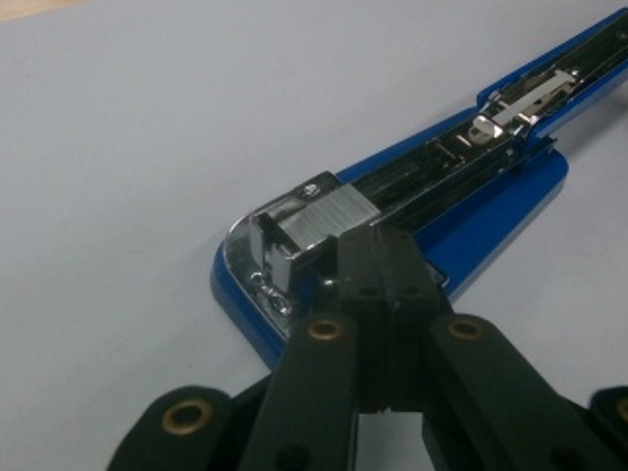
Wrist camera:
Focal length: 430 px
What's the distance to pixel (214, 30) from the camera position? Report lengths in cm. Number only.
=> 21.6
Where along the depth axis is pixel (448, 271), counting from the camera? Report lengths in cm. Number only.
=> 12.6
How far from the camera would you say pixel (89, 89) is? Report lengths in cm. Number only.
=> 18.2
How much farther than pixel (542, 313) is pixel (263, 175) from the camera? Report lengths in cm. Number only.
=> 2.8
Which is further off, pixel (615, 22) or pixel (191, 28)?
=> pixel (191, 28)
Estimate the real-world distance between pixel (448, 271) and pixel (214, 30). Report lengths in cm. Number only.
=> 17.1
